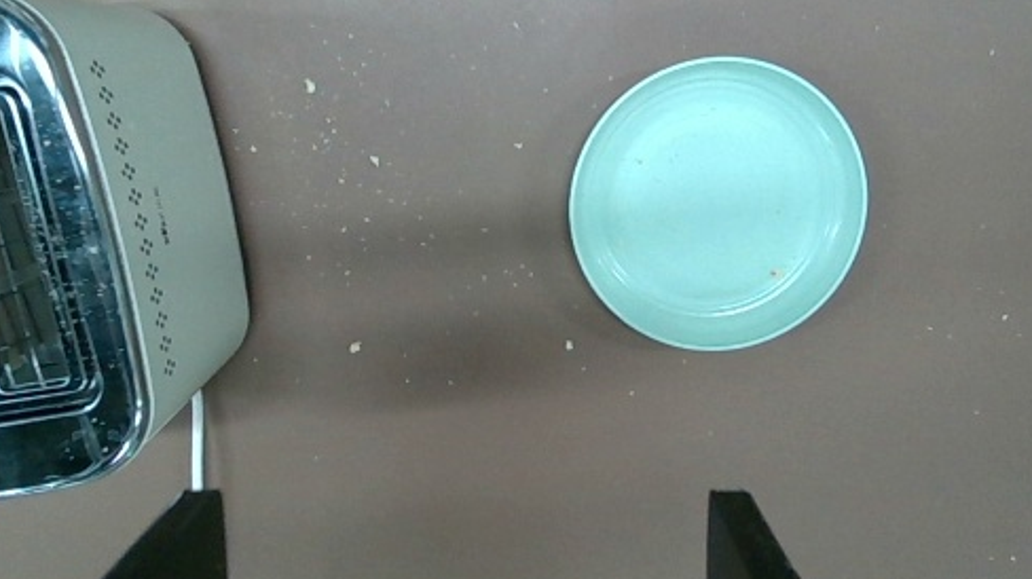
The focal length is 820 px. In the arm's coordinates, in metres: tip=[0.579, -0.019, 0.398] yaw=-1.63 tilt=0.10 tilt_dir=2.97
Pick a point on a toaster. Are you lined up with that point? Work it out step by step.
Toaster: pixel (41, 282)
Where the gripper would land: (512, 175)
Gap right in the image ≈ -0.240 m
Gap up in the image ≈ -0.026 m
Image right, in the arm's axes = (cos(yaw), sin(yaw)) = (cos(-1.63), sin(-1.63)) = (-0.059, -0.998)
Image up, in the arm's axes = (-sin(yaw), cos(yaw)) = (0.998, -0.059)
Move = gap right × image right + gap up × image up = -0.240 × (-0.059, -0.998) + (-0.026) × (0.998, -0.059) = (-0.012, 0.241) m
New position = tip + move = (0.579, -0.019) + (-0.012, 0.241) = (0.567, 0.222) m
Length of the move = √((-0.012)² + 0.241²) = 0.241 m
Lined up (within 0.02 m)? 0.241 ≥ 0.02, so no
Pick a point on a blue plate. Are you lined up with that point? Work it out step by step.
Blue plate: pixel (717, 189)
Where the gripper would land: (512, 175)
Gap right in the image ≈ 0.139 m
Gap up in the image ≈ -0.012 m
Image right, in the arm's axes = (cos(yaw), sin(yaw)) = (cos(-1.63), sin(-1.63)) = (-0.059, -0.998)
Image up, in the arm's axes = (-sin(yaw), cos(yaw)) = (0.998, -0.059)
Move = gap right × image right + gap up × image up = 0.139 × (-0.059, -0.998) + (-0.012) × (0.998, -0.059) = (-0.020, -0.138) m
New position = tip + move = (0.579, -0.019) + (-0.020, -0.138) = (0.559, -0.157) m
Length of the move = √((-0.020)² + (-0.138)²) = 0.139 m
Lined up (within 0.02 m)? 0.139 ≥ 0.02, so no
